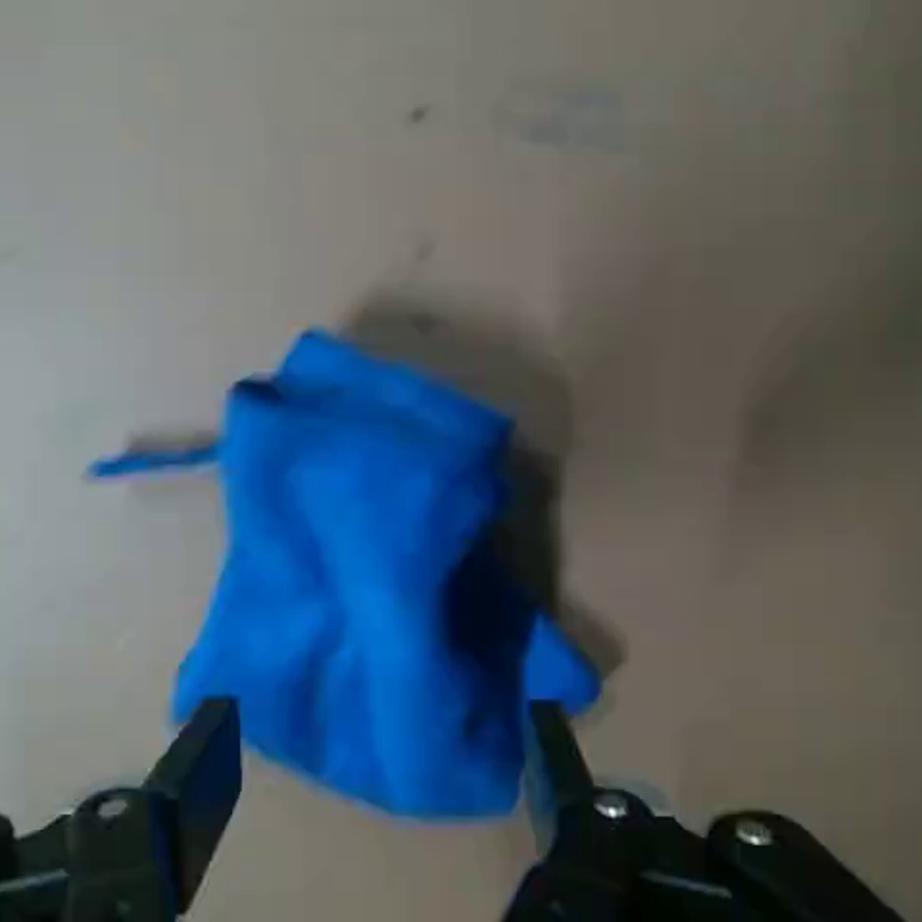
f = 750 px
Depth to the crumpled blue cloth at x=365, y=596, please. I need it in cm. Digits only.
20
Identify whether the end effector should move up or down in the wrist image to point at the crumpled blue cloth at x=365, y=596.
up
